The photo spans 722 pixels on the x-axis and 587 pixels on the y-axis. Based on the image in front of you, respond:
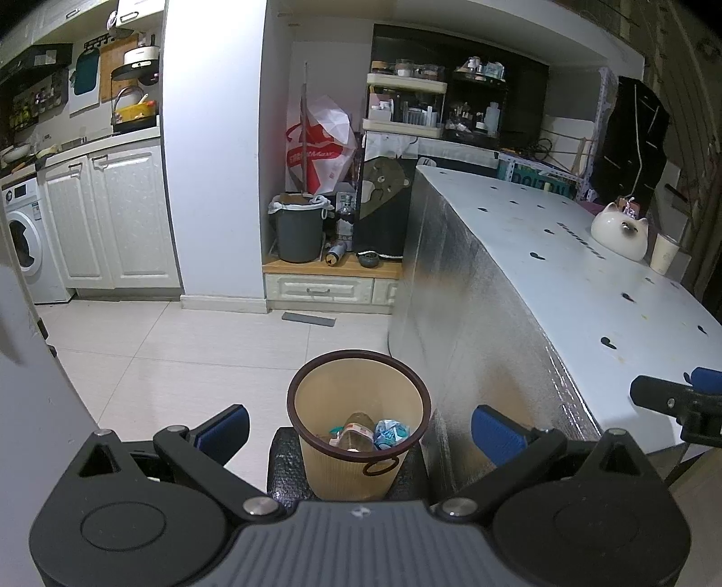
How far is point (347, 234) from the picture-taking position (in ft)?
5.111

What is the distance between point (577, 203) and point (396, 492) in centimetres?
128.0

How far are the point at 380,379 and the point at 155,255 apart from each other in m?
1.377

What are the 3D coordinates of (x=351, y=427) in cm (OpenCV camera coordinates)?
(-1.8, 18.6, 61.8)

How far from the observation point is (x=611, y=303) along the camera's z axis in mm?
451

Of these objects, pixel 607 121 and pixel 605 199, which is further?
pixel 605 199

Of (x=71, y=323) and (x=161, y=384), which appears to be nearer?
(x=161, y=384)

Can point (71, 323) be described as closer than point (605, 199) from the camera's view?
No

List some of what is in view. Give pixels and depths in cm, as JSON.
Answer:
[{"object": "crumpled blue-and-white wrapper", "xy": [390, 435], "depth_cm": 62.9}, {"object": "pale tiled floor", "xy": [189, 343], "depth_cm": 137.9}, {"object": "red-and-white label", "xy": [357, 427], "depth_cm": 62.5}]

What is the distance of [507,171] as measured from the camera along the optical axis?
1236 millimetres

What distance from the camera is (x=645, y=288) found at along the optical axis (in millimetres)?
538

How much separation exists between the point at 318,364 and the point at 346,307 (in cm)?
100.5

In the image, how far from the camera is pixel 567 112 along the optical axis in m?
1.191

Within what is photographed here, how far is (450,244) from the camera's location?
0.729 m

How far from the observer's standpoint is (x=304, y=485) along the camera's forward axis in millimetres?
690

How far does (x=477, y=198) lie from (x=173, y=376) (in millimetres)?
1284

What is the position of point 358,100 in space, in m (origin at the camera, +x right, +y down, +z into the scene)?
(-0.012, -1.164, 1.428)

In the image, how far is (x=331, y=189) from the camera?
1.474 metres
